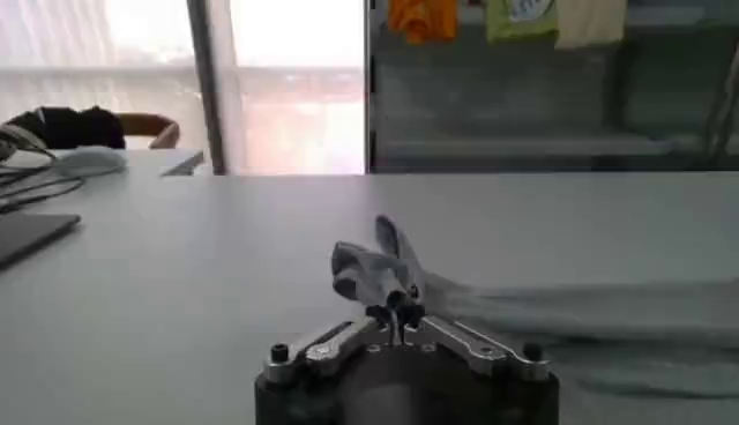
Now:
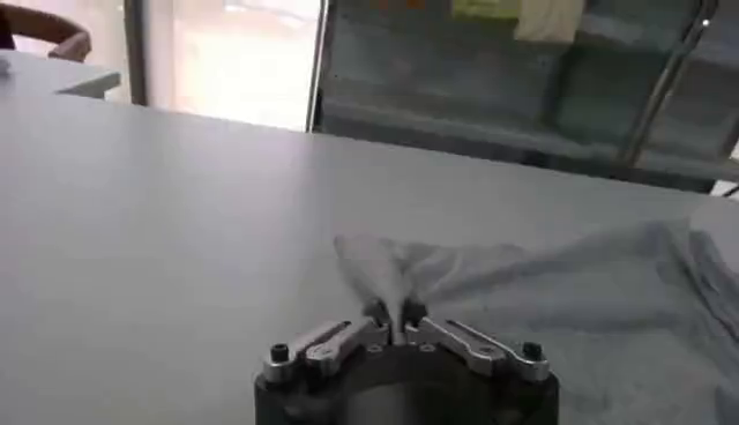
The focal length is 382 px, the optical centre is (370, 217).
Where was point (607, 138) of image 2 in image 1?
[686, 128]
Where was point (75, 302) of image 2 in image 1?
[184, 338]
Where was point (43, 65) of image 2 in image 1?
[147, 156]
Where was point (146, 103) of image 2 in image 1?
[225, 172]
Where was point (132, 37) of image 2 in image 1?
[209, 119]
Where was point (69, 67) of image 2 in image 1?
[165, 154]
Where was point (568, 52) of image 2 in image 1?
[622, 50]
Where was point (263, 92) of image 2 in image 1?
[323, 145]
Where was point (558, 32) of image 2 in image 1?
[603, 33]
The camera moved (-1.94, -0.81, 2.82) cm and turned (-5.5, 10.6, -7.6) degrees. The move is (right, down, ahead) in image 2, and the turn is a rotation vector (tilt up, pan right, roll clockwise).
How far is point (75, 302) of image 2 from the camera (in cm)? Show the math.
Match in image 1: (184, 338)
Lens distortion: small
With the camera's turn undone = (184, 338) rotated by (5.5, -10.6, 7.6) degrees = (79, 278)
Shift in y = 278 - 302 = -24 px
Pixels from centre = 278 - 217 = 61 px
Depth = (focal length * move down - pixels from centre * move ahead) / shift = (382 * (-0.81) - 61 * 2.82) / (-24) = (-309.42 - 172.02) / (-24) = -481.44 / (-24) = 20.1 cm
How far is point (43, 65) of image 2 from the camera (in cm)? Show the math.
Match in image 1: (147, 156)
Lens distortion: small
With the camera's turn undone = (147, 156) rotated by (5.5, -10.6, 7.6) degrees = (47, 67)
Shift in x = 47 - 43 = 4 px, too small to triangulate
Estimated depth ~ 59.5 cm
